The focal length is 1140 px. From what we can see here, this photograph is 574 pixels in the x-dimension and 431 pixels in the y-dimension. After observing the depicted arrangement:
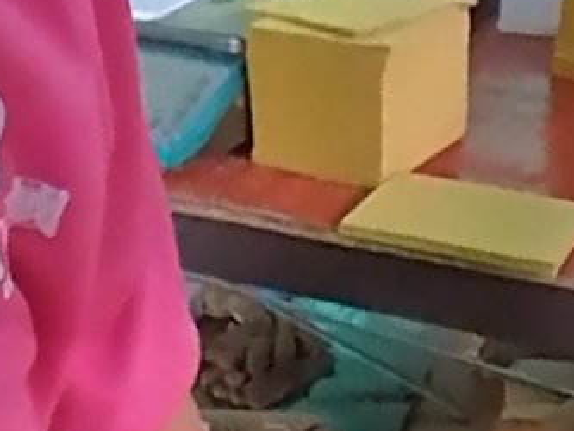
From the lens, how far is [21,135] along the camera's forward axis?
0.818 feet

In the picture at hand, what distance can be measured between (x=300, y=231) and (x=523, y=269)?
0.167m

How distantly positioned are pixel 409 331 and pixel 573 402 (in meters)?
0.287

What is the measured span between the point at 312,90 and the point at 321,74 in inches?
0.56

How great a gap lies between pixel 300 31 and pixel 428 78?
12.4 cm

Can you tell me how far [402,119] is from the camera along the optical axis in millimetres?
888

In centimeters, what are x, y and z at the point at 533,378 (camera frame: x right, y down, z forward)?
(30.7, 20.3, 140.7)

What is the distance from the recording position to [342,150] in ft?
2.920

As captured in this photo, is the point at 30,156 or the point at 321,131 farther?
the point at 321,131

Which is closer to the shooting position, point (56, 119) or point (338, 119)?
point (56, 119)

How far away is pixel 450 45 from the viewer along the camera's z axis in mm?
958

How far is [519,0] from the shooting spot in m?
1.305

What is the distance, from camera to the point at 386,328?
152.7 centimetres

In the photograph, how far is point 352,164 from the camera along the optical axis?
88.8cm

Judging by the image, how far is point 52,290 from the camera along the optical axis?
277 mm

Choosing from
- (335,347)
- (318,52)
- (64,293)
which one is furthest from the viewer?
(335,347)

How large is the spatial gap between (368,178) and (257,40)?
5.43 inches

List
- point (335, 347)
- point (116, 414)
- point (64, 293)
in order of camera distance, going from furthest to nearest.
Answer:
point (335, 347)
point (116, 414)
point (64, 293)

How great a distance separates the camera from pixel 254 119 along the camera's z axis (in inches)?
35.94

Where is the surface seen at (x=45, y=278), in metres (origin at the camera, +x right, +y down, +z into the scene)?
(-0.057, 0.015, 0.275)

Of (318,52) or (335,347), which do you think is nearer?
(318,52)

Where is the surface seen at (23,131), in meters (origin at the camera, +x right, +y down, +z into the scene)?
(-0.057, -0.018, 0.249)

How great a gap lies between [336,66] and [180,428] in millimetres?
487
